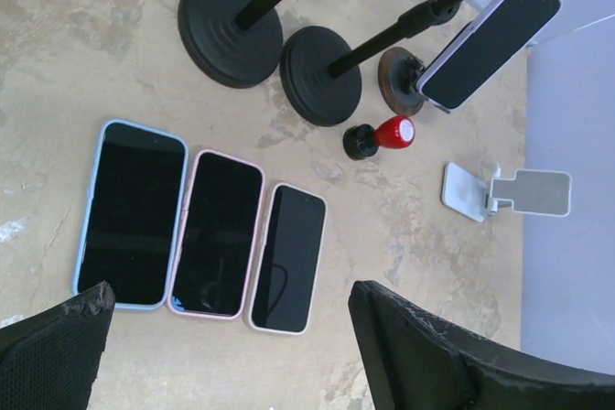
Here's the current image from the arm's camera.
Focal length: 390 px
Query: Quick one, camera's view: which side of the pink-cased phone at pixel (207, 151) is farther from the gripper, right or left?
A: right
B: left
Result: B: left
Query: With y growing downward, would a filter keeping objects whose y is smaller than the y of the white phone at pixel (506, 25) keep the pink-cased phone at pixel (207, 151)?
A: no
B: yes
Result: A: no
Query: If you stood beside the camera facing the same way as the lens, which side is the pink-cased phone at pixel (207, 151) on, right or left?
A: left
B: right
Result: A: left
